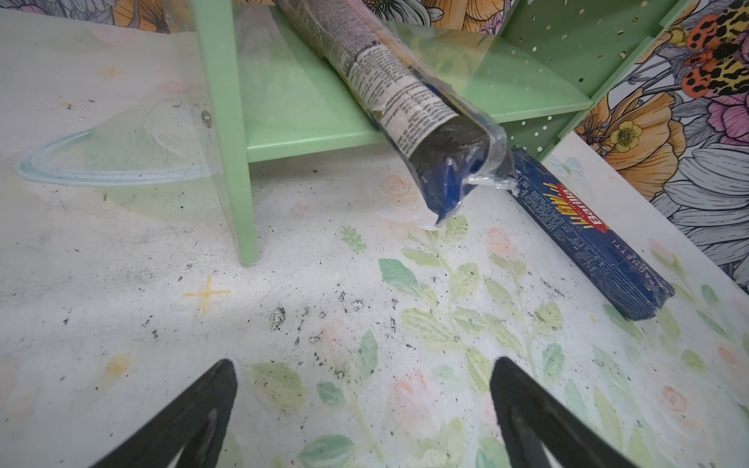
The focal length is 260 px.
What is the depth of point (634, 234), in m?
0.446
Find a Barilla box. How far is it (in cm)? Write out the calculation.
Pixel: (620, 273)
Endpoints: (564, 252), (598, 216)
Apparent size = √((598 − 564)² + (252 − 216)²) = 50 px
True size ≈ 6.5 cm
Distance from the camera = focal length × true size ÷ apparent size = 260 × 6.5 ÷ 50 = 33.8 cm
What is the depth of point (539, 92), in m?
0.339
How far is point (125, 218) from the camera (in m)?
0.231
